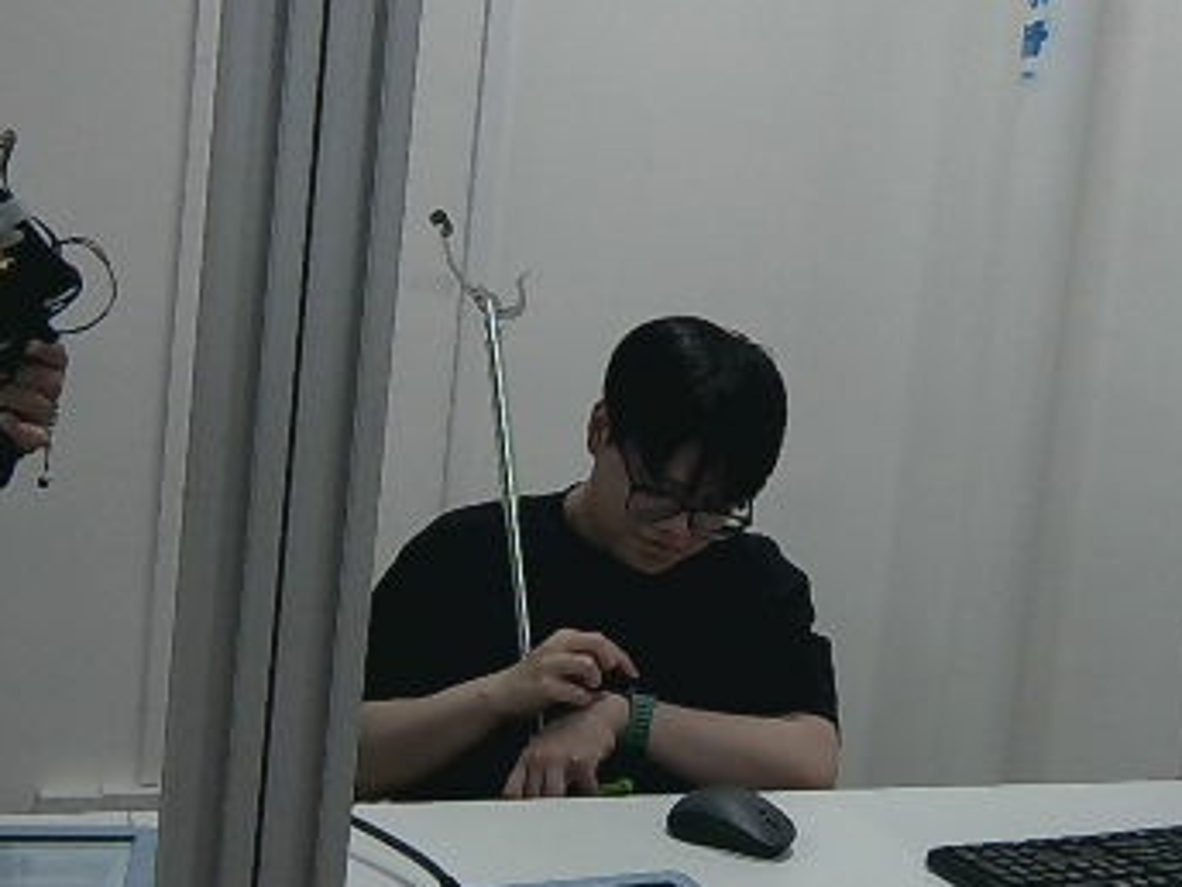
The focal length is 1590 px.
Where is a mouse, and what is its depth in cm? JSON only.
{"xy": [719, 816], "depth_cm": 127.5}
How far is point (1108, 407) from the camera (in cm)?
253.3
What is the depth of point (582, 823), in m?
1.29
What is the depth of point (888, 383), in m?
2.85
